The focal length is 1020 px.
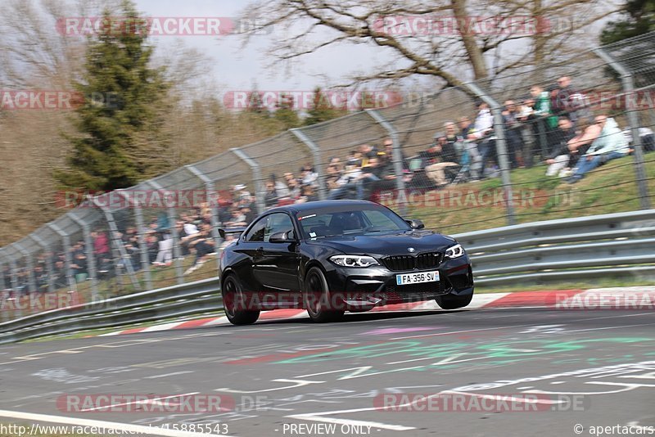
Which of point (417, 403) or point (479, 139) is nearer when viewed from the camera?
point (417, 403)

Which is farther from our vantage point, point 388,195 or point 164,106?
point 164,106

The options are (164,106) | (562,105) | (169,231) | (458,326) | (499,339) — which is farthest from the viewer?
(164,106)

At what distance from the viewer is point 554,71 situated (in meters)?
12.7

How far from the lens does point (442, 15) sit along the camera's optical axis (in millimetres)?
25203

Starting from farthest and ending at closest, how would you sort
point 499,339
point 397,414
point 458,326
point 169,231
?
point 169,231 > point 458,326 > point 499,339 > point 397,414

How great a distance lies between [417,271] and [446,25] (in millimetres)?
15453

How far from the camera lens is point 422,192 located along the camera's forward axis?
14.2 meters

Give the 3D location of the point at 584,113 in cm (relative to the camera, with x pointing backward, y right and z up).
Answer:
(-1223, 307, 126)

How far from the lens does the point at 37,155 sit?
44.8m

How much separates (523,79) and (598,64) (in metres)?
1.04

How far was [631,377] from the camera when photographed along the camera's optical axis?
5703mm

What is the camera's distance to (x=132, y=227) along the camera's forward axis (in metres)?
20.1

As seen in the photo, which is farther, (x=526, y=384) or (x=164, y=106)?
(x=164, y=106)

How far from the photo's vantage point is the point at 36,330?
2341 centimetres

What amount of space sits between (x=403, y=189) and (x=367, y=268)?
13.0ft

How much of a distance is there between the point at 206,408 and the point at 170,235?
13.4 m

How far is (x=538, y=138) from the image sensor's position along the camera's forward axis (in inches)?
499

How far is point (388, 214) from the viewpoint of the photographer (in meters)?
12.4

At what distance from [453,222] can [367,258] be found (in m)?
3.93

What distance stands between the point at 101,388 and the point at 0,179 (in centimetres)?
3681

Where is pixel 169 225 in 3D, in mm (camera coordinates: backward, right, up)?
(-19078, -2960, -130)

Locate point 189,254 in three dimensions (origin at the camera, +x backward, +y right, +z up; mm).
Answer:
(-18641, -2518, -650)
